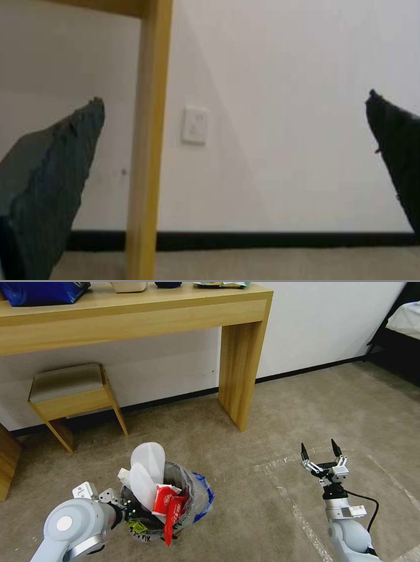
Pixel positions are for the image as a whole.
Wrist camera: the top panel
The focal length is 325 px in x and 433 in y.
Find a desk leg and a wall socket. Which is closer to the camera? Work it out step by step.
Desk leg: at (148, 137), depth ~ 62.0 cm
Wall socket: at (195, 125), depth ~ 111.0 cm
Depths: 62.0 < 111.0
Closer: desk leg
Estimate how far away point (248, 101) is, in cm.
115.2
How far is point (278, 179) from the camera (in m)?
1.208
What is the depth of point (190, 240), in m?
1.125
